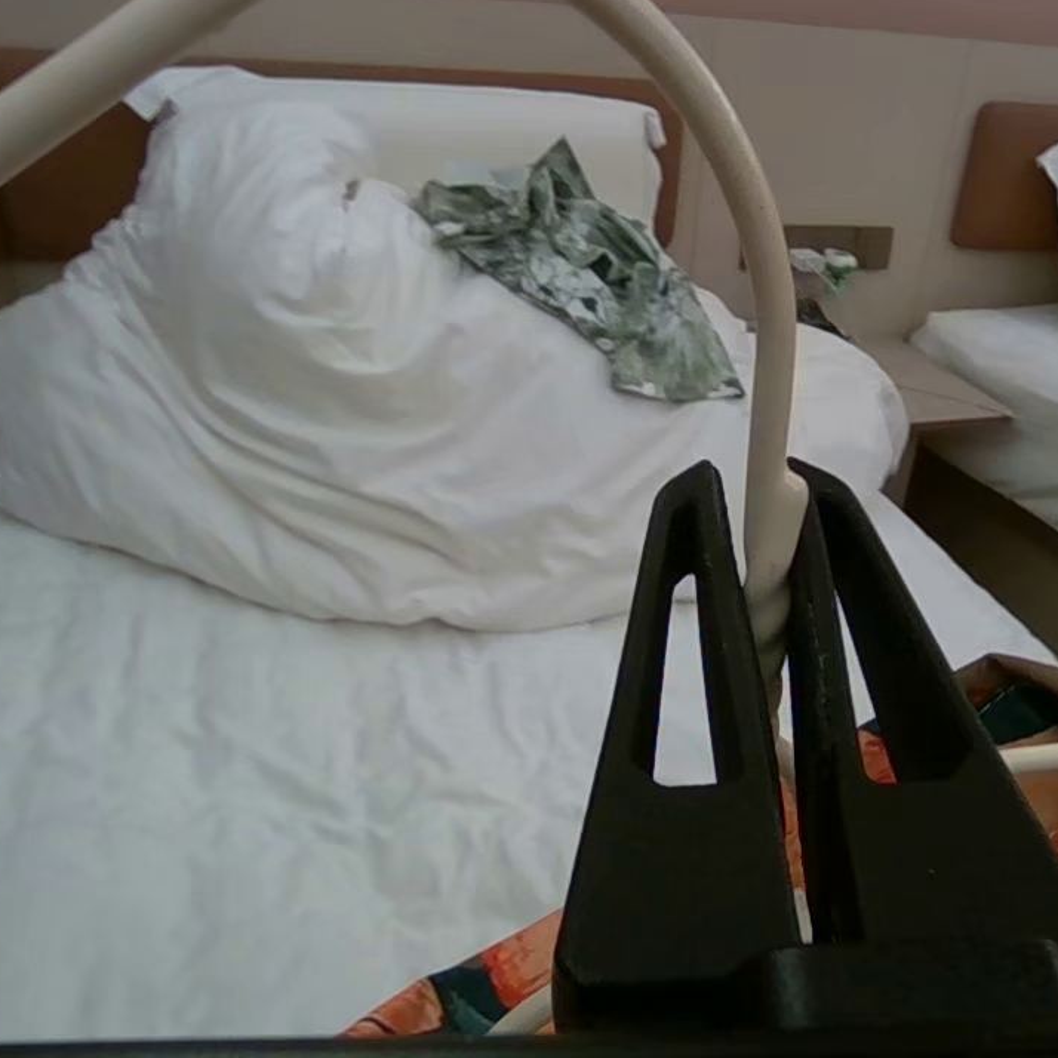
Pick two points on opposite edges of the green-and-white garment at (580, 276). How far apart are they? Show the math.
Actual size ≈ 33.1 cm
Edges: (490, 179), (697, 402)
Apparent size = √((697 − 490)² + (402 − 179)²) = 304 px
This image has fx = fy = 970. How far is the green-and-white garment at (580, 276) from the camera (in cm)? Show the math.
Depth = focal length × actual size ÷ apparent size = 970 × 33.1 ÷ 304 = 105.6 cm
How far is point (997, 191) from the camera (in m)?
2.02
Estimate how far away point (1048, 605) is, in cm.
185.6
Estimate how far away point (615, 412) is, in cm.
96.4
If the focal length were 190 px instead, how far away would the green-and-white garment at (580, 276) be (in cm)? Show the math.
Depth = focal length × actual size ÷ apparent size = 190 × 33.1 ÷ 304 = 20.7 cm
